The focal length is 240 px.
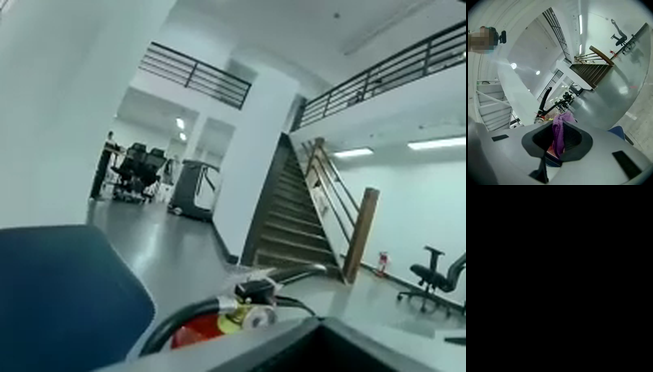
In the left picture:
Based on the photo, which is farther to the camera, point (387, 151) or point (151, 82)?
point (151, 82)

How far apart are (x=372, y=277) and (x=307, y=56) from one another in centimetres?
567.5

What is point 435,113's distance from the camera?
216.8cm

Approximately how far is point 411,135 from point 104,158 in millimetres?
4622

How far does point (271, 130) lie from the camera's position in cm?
254.5

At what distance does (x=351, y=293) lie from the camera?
2.157 metres

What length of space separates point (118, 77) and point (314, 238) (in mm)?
2958

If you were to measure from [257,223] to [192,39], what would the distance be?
5291mm

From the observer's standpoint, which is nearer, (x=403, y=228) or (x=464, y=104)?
(x=464, y=104)

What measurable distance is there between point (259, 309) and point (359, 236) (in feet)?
8.955

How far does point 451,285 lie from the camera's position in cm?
175.9

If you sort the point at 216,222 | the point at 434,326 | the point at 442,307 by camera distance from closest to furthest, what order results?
the point at 434,326 < the point at 442,307 < the point at 216,222

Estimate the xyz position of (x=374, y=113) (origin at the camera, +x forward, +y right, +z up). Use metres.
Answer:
(2.967, 1.908, 1.077)

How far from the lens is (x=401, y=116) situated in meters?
2.597

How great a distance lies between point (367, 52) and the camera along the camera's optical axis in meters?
5.314

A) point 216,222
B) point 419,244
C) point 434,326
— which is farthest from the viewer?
point 216,222

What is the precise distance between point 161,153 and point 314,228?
3.320 m

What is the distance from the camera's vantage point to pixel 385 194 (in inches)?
142.92

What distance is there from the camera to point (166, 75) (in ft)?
18.527

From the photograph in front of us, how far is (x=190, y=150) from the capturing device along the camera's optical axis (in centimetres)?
581.0

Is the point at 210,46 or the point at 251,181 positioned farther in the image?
the point at 210,46

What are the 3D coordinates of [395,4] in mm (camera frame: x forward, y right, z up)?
(3636, 2979, 3900)

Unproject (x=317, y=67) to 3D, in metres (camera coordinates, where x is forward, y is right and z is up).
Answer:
(5.969, 2.077, 3.239)
